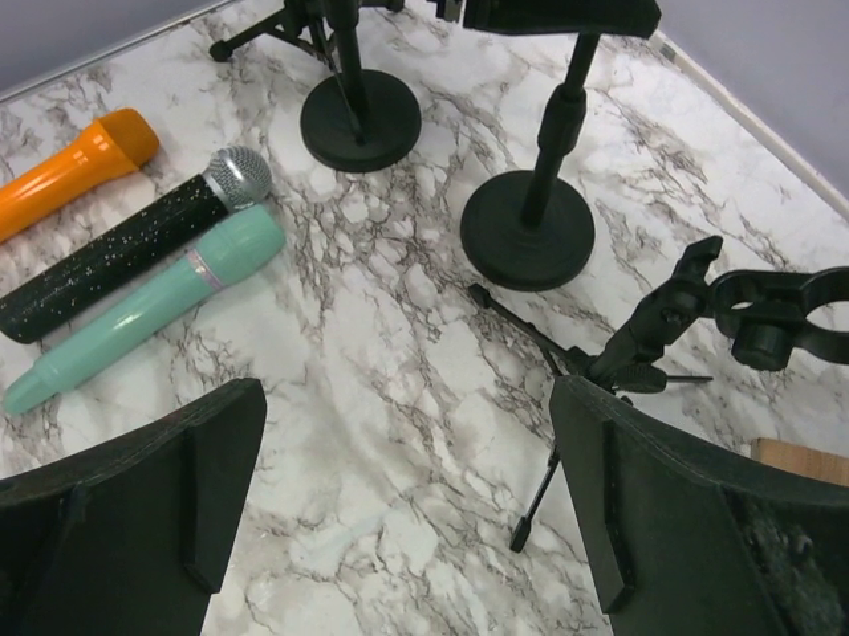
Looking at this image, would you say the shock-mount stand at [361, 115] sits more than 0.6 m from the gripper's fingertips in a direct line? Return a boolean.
False
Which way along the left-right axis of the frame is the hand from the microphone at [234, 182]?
Right.
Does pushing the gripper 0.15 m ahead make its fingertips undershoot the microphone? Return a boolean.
True
